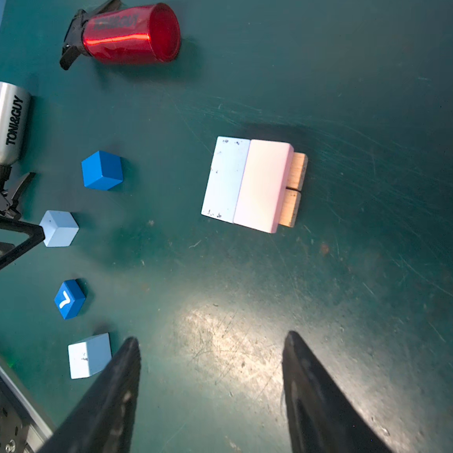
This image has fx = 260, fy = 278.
**Question:** If a plate must go to the left of both the red bottle at pixel <135, 35> and the pink block at pixel <270, 155> in the image, which one must it go beside, the red bottle at pixel <135, 35> or the pink block at pixel <270, 155>?
**Answer:** The red bottle.

**Question:** From the camera's perspective, if the gripper moves sideways to knock the red bottle at pixel <135, 35> aside, is the gripper side closest to the red bottle at pixel <135, 35> its right or left?
**Answer:** Left.

**Question:** To shift a zoomed-in viewing window from the pink block at pixel <270, 155> over to the light-blue cube at pixel <59, 225>, would the window move left or right?
**Answer:** Left.

**Question:** If objects in the photo were listed from top to bottom, which of the red bottle at pixel <135, 35> or the light-blue cube at pixel <59, 225> would come later?
**Answer:** The light-blue cube.

**Question:** If a depth map placed the pink block at pixel <270, 155> at the distance where the light-blue cube at pixel <59, 225> really is, would the mapped distance for the pink block at pixel <270, 155> be too low or too high?
**Answer:** Too high.

